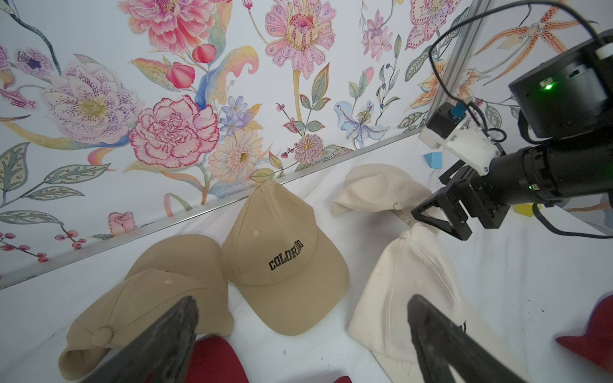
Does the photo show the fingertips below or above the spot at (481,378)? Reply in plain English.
In the photo, the fingertips are above the spot at (481,378).
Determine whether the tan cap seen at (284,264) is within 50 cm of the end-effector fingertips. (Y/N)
Y
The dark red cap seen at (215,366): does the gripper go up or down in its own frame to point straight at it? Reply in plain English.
For pointing at the dark red cap seen at (215,366), the required vertical shift in the tool frame is down.
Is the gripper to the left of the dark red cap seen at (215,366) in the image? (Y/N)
N
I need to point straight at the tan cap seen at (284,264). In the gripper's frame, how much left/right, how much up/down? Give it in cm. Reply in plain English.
The in-plane displacement from the gripper axis to the tan cap seen at (284,264) amounts to 3.0 cm left and 16.7 cm down.
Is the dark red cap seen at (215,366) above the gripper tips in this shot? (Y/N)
N.
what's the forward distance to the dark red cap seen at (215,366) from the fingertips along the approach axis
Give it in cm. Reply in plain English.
Depth-wise, along the approach, the dark red cap seen at (215,366) lies in front of the fingers by 8.1 cm.
